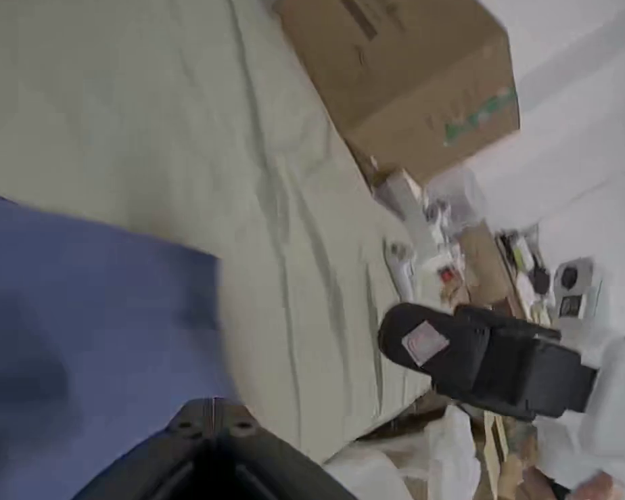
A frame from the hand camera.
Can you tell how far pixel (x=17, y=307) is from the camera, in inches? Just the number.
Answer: 5.6
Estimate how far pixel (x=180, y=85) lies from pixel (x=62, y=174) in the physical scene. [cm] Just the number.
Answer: 21.4
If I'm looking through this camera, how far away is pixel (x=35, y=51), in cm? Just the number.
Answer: 21.1
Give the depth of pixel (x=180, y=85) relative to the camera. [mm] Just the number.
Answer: 370
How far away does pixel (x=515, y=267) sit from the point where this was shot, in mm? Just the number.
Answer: 2530
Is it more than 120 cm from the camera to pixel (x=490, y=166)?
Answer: yes
